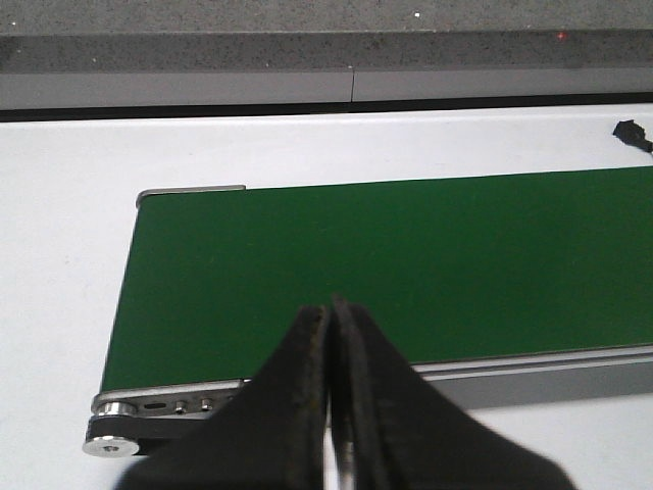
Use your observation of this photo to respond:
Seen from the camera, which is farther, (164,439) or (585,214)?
(585,214)

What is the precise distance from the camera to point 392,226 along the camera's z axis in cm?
35.6

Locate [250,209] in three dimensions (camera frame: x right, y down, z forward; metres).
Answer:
(-0.056, -0.009, 0.364)

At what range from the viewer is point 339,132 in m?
0.54

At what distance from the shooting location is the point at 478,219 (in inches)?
14.21

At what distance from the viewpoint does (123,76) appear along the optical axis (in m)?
0.51

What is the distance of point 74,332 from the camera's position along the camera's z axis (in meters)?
0.37

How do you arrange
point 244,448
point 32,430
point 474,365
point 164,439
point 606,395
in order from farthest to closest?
point 606,395 → point 32,430 → point 474,365 → point 164,439 → point 244,448

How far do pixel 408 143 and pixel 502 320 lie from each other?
0.870 feet

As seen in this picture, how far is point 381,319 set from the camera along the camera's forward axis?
30.4 centimetres

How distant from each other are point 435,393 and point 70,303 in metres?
0.38

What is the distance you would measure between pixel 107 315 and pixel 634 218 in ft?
1.29

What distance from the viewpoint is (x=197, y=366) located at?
0.28 meters

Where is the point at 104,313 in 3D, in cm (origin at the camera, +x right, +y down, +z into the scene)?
(-16.8, 6.9, 38.1)

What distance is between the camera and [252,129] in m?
0.54

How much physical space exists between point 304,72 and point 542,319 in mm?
341

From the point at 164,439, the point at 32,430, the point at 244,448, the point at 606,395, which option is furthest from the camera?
the point at 606,395

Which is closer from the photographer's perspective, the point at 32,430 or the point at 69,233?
the point at 32,430

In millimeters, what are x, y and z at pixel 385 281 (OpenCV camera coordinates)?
(37, 38, 324)

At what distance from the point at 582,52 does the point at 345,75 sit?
247mm

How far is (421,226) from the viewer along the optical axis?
0.36 metres

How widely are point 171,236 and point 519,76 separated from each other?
409 millimetres
